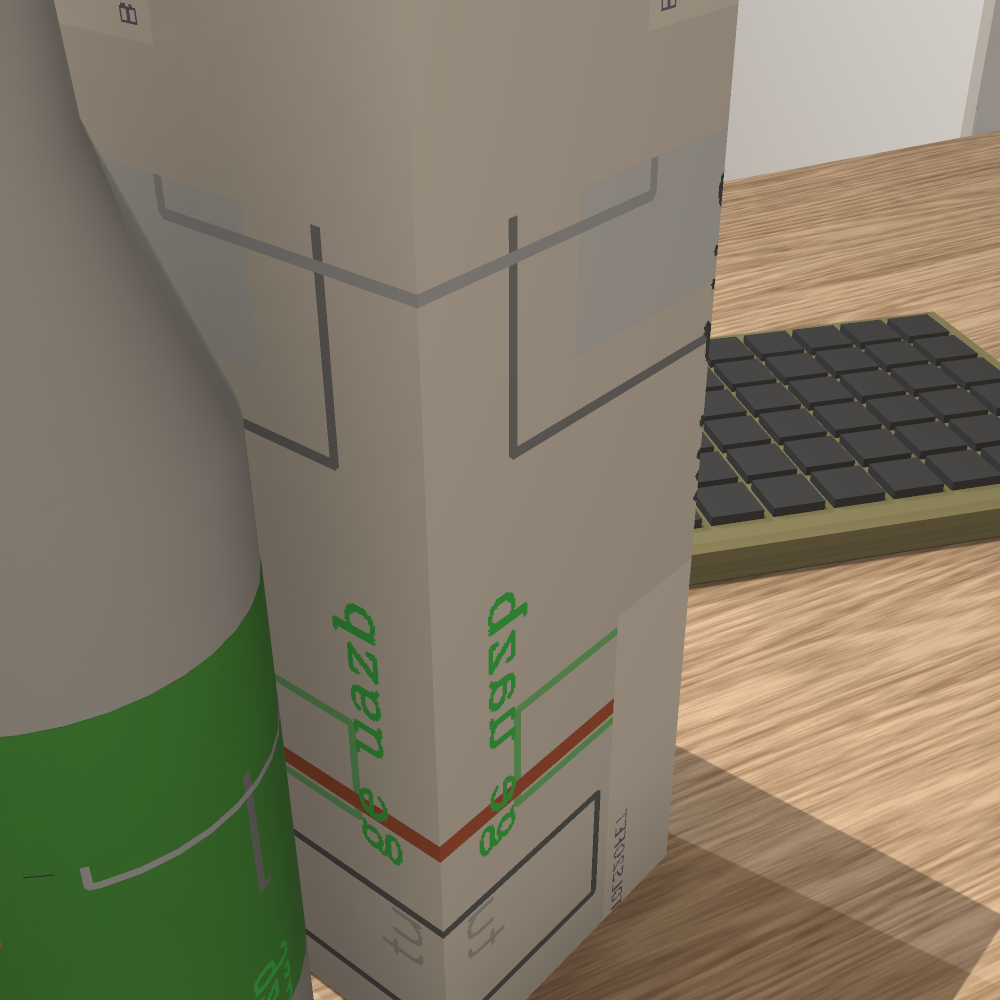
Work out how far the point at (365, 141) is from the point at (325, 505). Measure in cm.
Around 5.8cm
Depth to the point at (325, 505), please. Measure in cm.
Around 19.5cm
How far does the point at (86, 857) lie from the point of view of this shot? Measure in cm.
Around 16.8cm
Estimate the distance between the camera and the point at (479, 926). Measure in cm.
Around 23.4cm
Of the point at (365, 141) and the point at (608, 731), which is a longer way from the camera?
The point at (608, 731)
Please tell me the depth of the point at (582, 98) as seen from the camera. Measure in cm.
Around 17.6cm
